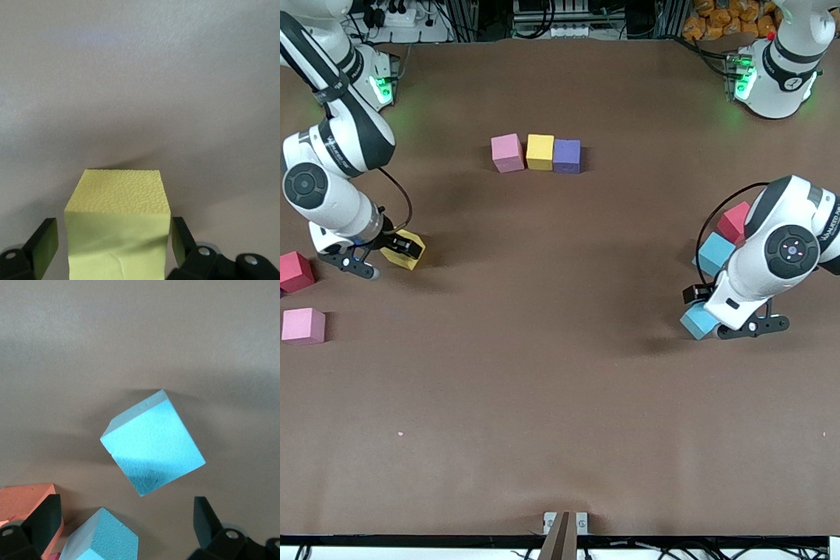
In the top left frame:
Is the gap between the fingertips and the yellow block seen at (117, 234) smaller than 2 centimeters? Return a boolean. False
